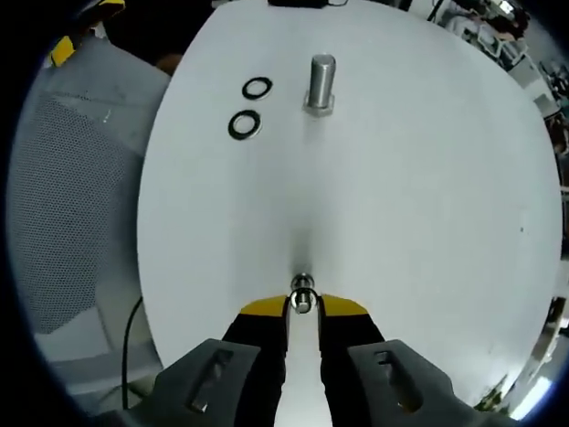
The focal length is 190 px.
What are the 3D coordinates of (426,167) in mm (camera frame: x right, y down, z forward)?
(152, -49, 162)

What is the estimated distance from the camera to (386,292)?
15.8cm

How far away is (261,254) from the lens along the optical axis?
0.170 metres

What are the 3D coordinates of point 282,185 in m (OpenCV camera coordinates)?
(-0.002, -0.025, 0.172)

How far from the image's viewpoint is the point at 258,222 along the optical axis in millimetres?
172

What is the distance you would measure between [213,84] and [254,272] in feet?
0.734

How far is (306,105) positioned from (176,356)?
1.115 ft

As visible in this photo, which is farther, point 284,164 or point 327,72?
point 284,164

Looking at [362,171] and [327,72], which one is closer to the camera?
[327,72]

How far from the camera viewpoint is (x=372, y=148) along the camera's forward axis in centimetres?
16.8

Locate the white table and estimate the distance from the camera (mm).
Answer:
(404, 175), 163 mm

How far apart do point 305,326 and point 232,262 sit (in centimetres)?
9.4

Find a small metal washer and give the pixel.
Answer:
[303, 293]

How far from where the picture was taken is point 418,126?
0.165 m

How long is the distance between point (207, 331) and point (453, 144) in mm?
367

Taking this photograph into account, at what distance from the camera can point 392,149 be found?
16.6 centimetres

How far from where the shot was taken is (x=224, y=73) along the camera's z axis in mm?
189

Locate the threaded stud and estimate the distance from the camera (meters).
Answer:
[321,83], 0.130 meters

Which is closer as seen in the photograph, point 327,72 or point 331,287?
point 327,72

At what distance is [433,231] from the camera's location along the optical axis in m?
0.157
